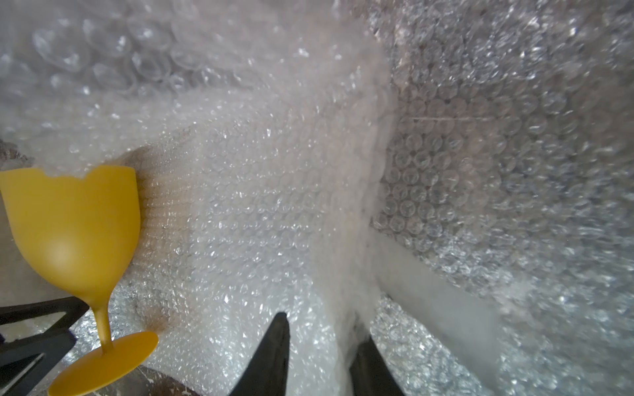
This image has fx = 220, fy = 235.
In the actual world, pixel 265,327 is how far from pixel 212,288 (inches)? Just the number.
2.3
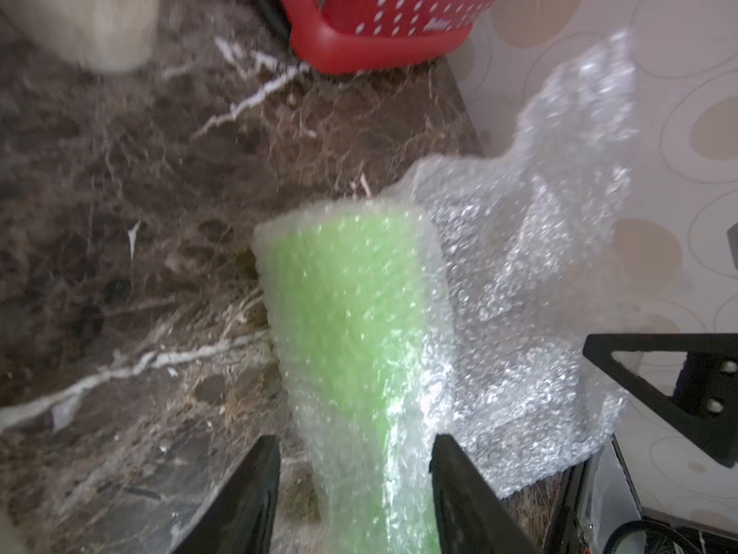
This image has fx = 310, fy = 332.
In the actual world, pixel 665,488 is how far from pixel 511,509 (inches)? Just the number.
16.7
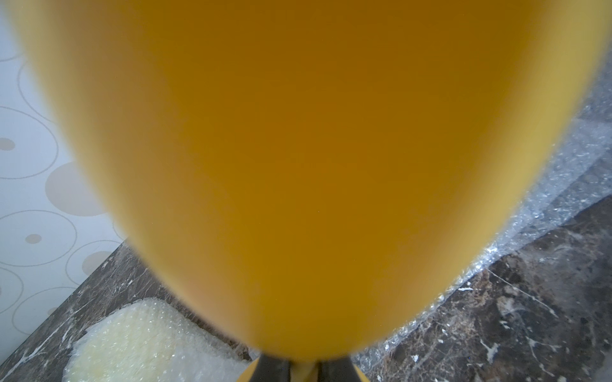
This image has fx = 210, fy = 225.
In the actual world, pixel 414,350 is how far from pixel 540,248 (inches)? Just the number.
5.2
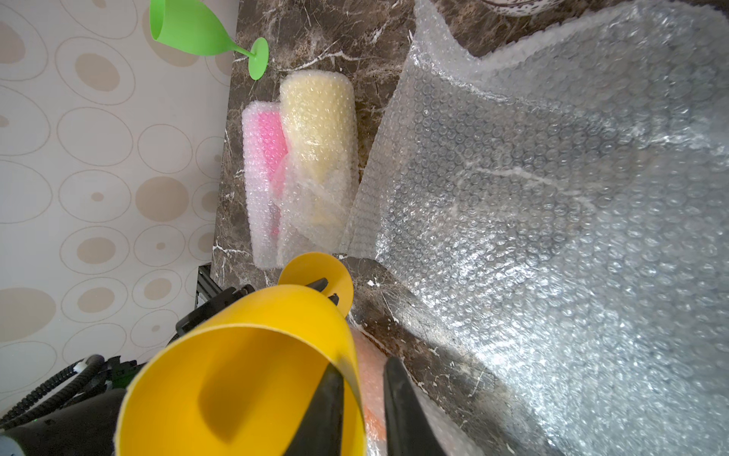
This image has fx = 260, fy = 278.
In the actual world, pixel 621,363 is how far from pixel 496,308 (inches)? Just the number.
3.6
